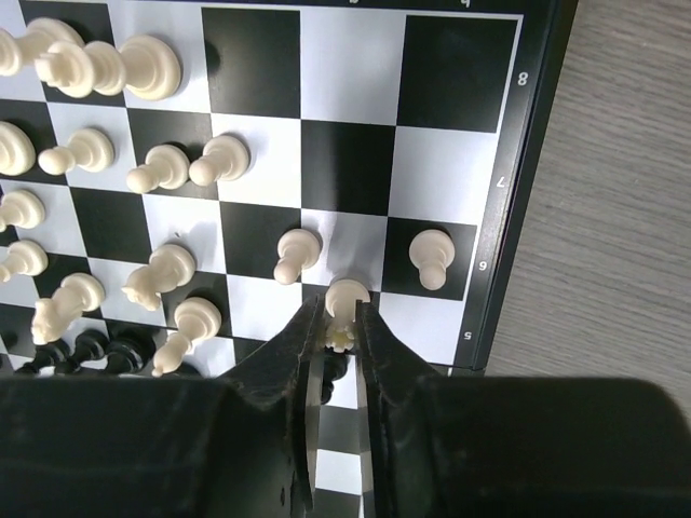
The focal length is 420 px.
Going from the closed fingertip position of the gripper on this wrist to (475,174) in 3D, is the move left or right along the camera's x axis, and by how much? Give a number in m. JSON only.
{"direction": "right", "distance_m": 0.045}

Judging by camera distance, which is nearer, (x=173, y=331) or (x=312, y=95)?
(x=312, y=95)

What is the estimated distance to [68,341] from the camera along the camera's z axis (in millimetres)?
204

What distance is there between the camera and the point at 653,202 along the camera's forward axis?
0.15m

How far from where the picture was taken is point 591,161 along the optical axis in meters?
0.15

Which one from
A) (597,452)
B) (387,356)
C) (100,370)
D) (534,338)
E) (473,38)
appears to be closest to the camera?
(597,452)

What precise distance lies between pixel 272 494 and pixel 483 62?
122 mm

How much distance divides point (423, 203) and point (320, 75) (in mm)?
54

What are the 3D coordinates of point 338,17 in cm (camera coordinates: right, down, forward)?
(-0.3, -7.1, 12.4)

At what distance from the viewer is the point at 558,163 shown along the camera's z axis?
0.486 ft

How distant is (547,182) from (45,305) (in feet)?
0.64

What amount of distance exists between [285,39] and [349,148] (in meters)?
0.04

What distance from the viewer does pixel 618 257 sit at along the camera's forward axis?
0.16m

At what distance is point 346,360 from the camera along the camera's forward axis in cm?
18.0

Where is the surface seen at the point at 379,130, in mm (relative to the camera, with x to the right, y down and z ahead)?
(10, -42, 137)

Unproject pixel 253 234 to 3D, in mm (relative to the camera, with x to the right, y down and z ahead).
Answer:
(-36, -9, 161)

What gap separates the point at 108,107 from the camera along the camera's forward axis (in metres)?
0.15

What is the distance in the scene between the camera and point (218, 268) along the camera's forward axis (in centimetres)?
17.0

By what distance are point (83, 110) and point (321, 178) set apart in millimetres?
88

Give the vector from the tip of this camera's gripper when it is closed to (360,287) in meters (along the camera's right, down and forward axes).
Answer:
(0.008, -0.007, 0.008)

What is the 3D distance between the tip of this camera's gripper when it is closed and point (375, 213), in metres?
0.04

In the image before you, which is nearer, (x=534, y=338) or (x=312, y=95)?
(x=312, y=95)

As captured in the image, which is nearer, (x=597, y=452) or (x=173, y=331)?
(x=597, y=452)

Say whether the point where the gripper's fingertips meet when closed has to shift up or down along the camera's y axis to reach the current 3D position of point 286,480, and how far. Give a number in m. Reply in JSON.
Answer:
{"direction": "down", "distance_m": 0.017}

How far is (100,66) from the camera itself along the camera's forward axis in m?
0.11

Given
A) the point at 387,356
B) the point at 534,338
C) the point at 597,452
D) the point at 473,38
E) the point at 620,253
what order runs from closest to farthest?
the point at 597,452, the point at 387,356, the point at 473,38, the point at 620,253, the point at 534,338

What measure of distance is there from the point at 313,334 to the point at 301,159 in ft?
0.21
